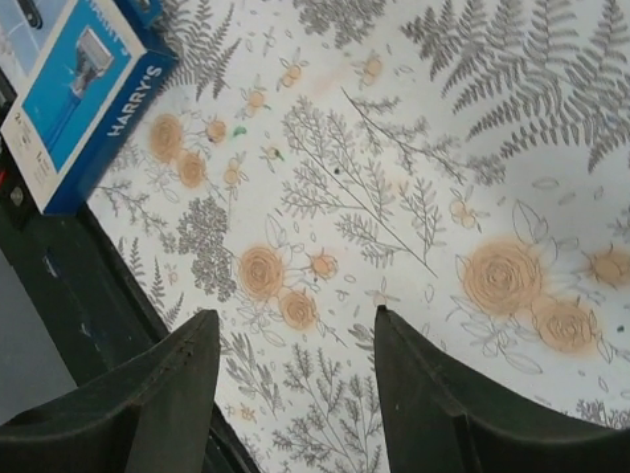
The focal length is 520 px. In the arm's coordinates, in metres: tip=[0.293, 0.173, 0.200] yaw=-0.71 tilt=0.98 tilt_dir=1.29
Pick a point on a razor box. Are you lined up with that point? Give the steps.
Razor box: at (105, 64)
Where the gripper would land if it went straight down: (467, 283)
Error right in the picture ≈ -0.282 m
Error up in the picture ≈ 0.172 m
Picture right, in the arm's axes = (cos(yaw), sin(yaw)) = (cos(-0.71), sin(-0.71)) = (0.758, -0.652)
Picture up, in the arm's axes = (-sin(yaw), cos(yaw)) = (0.652, 0.758)
Move = error right × picture right + error up × picture up = -0.282 × (0.758, -0.652) + 0.172 × (0.652, 0.758) = (-0.102, 0.314) m
Goal = tip + move = (0.293, 0.173) + (-0.102, 0.314) = (0.191, 0.487) m
Length of the move = √((-0.102)² + 0.314²) = 0.330 m
Lined up (within 0.02 m)? 0.330 ≥ 0.02, so no
